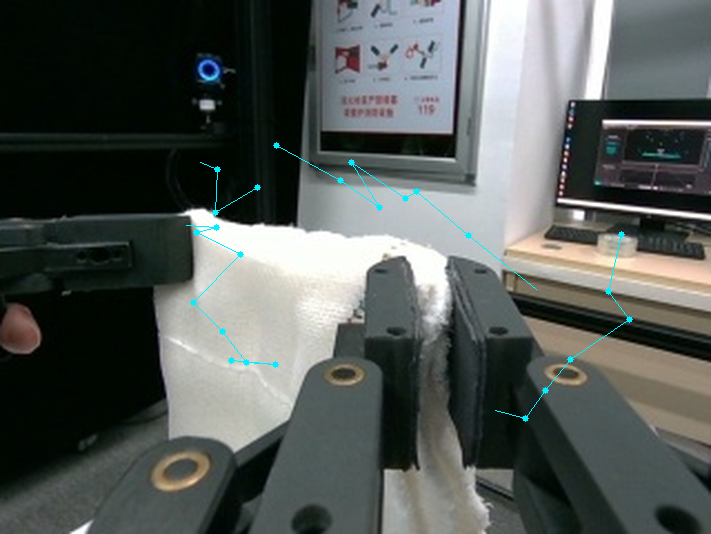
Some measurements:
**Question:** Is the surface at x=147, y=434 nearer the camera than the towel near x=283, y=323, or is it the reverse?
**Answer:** towel near x=283, y=323

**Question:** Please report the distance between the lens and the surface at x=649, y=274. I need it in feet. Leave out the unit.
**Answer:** 3.7

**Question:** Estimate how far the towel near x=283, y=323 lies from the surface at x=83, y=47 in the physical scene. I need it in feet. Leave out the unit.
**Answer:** 4.5

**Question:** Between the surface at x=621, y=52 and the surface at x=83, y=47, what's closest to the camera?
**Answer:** surface at x=83, y=47

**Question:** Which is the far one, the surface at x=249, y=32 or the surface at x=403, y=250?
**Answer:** surface at x=249, y=32

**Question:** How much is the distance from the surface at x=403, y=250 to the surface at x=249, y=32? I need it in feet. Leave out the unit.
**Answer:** 4.8

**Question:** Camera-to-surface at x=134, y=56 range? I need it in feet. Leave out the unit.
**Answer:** 4.3

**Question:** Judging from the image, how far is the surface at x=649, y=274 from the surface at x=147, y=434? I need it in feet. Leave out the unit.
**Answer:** 5.6

